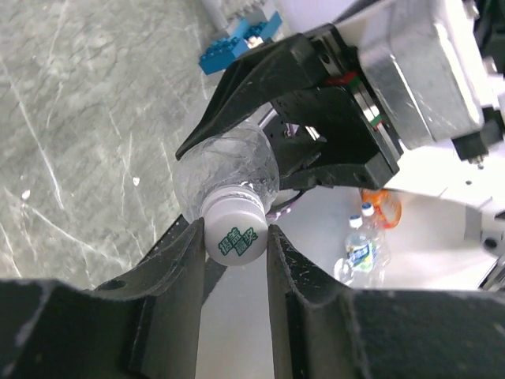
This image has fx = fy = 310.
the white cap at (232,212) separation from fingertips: 0.016 meters
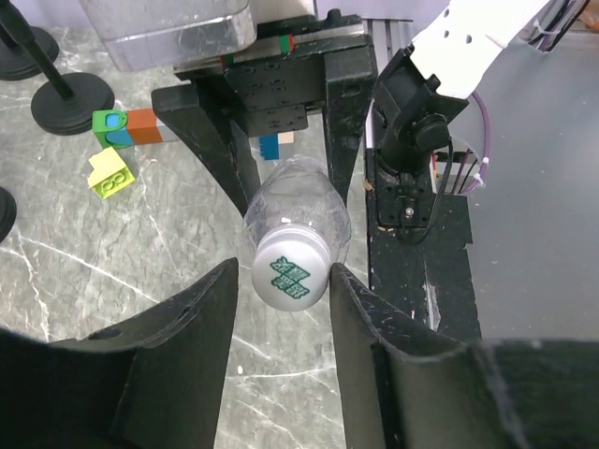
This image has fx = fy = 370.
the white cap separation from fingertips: 0.015 meters
